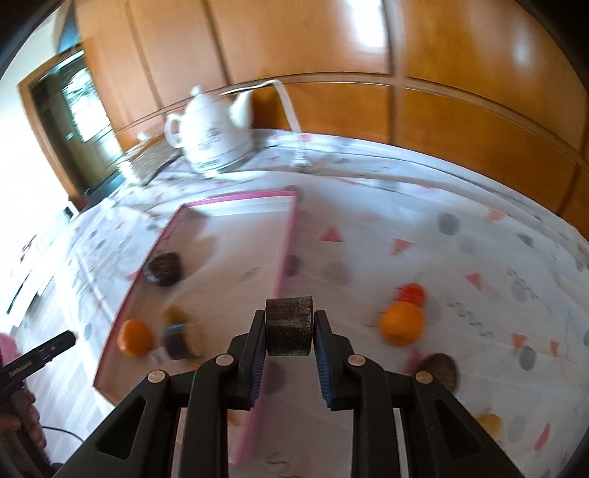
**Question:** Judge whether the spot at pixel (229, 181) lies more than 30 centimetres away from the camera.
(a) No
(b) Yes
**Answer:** b

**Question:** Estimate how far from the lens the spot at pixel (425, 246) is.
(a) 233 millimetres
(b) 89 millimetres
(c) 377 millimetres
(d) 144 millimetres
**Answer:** a

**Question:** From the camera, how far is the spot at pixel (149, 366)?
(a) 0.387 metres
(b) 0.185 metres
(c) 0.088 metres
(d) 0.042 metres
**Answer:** b

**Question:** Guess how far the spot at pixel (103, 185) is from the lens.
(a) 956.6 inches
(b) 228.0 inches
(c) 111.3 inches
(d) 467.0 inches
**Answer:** c

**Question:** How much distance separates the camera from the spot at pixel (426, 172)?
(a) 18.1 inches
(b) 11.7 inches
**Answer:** b

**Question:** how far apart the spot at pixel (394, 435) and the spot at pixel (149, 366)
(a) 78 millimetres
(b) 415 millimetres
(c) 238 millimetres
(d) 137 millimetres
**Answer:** c

